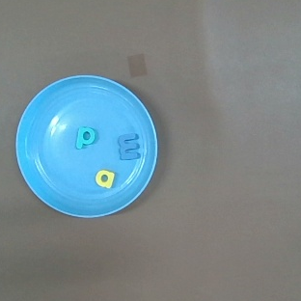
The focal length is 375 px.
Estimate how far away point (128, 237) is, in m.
0.559
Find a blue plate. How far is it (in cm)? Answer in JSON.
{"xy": [40, 181], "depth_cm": 53.8}
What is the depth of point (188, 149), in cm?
54.2
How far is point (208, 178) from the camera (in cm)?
54.6
